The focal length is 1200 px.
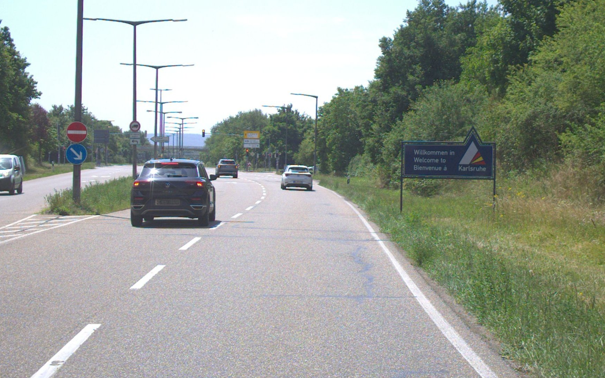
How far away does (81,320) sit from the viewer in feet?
36.9

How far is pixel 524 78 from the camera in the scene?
49.1 m

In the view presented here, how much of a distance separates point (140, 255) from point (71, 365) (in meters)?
9.97

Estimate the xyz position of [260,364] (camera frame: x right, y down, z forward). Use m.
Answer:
(-0.32, 1.31, 8.98)

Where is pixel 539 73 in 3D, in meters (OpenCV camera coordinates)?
(9.67, -4.65, 48.72)

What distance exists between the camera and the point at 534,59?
52.5 m

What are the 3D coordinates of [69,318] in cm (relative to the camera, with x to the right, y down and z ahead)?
(-222, 123, 1143)

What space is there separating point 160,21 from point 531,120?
25871mm

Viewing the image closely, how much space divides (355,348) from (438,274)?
6.62 metres

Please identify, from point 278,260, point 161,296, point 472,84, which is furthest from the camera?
point 472,84

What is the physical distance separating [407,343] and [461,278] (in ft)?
15.6

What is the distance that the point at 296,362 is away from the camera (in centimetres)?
899

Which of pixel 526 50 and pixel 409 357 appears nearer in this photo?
pixel 409 357

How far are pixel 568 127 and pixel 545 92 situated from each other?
71.0 inches

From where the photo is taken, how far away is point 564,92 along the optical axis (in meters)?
45.6

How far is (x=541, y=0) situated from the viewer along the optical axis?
5215cm

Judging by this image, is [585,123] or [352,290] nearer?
[352,290]

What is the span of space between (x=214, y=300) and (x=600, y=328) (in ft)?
14.7

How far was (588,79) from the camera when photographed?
40782mm

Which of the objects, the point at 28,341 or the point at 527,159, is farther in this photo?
the point at 527,159

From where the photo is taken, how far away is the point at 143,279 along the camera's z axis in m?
15.0

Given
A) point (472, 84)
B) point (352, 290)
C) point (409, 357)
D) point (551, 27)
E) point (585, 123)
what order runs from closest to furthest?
1. point (409, 357)
2. point (352, 290)
3. point (585, 123)
4. point (551, 27)
5. point (472, 84)

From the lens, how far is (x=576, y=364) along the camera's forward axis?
8.30 metres
